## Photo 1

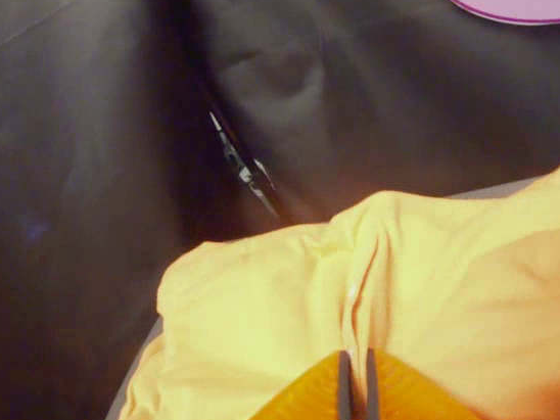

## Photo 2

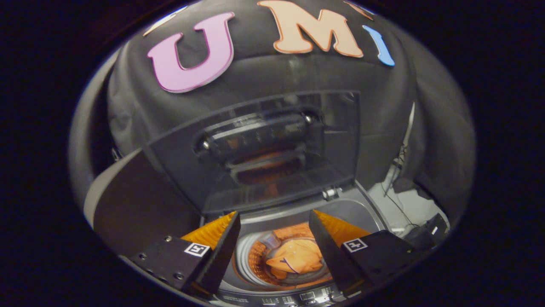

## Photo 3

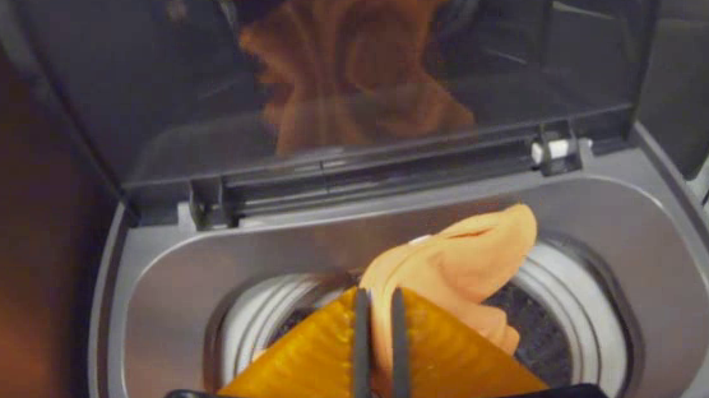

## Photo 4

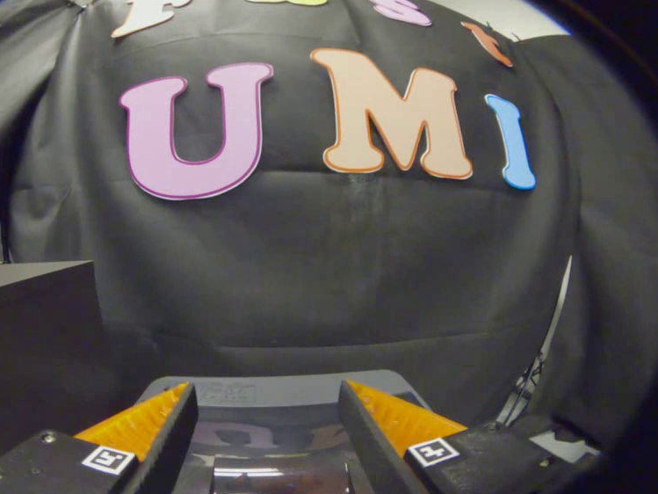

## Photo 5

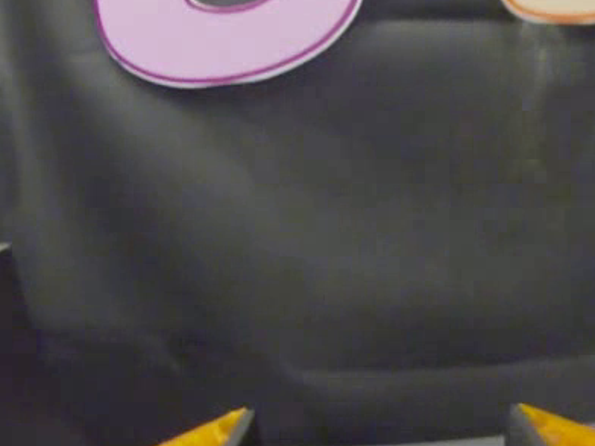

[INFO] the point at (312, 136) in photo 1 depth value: 0.536 m
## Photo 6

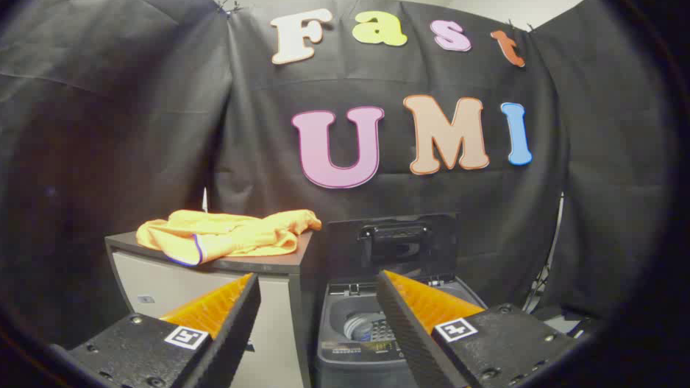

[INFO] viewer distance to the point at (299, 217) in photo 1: 0.685 m
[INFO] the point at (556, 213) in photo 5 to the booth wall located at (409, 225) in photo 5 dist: 0.132 m
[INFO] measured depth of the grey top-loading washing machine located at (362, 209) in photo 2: 0.207 m
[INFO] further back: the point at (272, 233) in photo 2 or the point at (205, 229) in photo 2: the point at (272, 233) in photo 2
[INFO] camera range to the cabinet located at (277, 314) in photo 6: 0.311 m
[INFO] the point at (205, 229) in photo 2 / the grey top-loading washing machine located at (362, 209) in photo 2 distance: 0.250 m
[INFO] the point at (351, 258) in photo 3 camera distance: 0.224 m
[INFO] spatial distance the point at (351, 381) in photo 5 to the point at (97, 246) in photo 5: 0.304 m
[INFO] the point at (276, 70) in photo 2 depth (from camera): 0.296 m
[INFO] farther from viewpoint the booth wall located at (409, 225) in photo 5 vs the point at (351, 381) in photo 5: the point at (351, 381) in photo 5
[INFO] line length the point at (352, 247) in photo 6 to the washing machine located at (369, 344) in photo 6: 0.301 m
